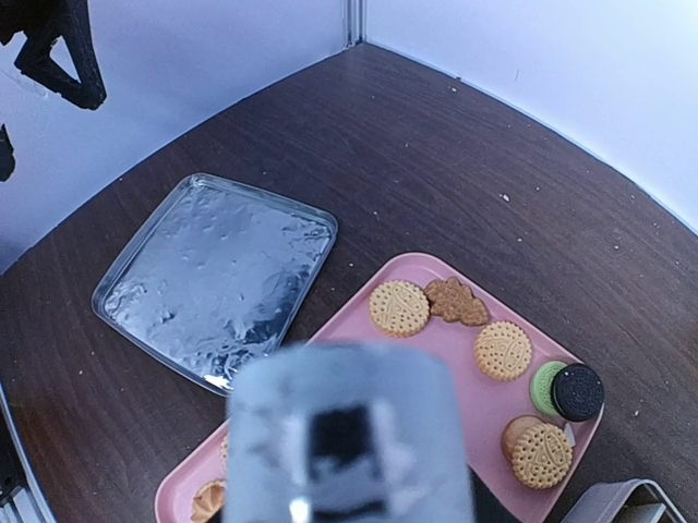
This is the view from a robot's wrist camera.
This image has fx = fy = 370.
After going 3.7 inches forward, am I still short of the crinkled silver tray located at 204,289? Yes.
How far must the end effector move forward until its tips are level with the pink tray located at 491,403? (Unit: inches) Roughly 4.8 inches.
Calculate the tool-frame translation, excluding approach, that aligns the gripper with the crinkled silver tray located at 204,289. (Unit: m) You'd move 0.133 metres to the left and 0.060 metres down.
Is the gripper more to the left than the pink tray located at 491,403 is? Yes.
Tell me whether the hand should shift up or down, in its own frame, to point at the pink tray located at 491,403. In the end effector's frame, pointing straight at the pink tray located at 491,403 requires the gripper to move down.
